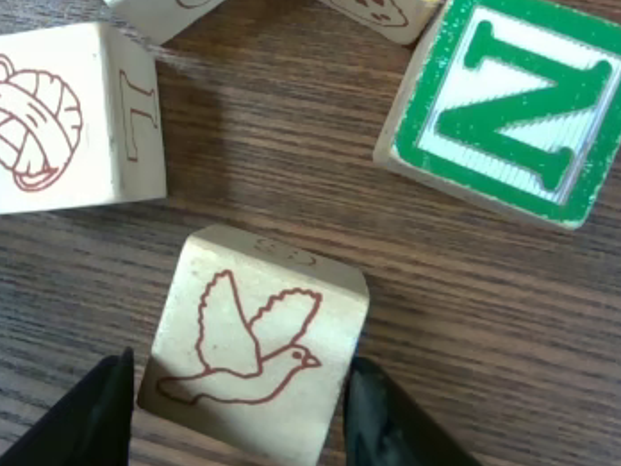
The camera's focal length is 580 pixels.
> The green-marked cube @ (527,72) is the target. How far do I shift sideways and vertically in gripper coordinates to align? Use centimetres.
4.2cm right / 5.0cm up
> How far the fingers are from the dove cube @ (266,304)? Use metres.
0.016m
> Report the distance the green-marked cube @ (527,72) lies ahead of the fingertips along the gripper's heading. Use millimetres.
10mm
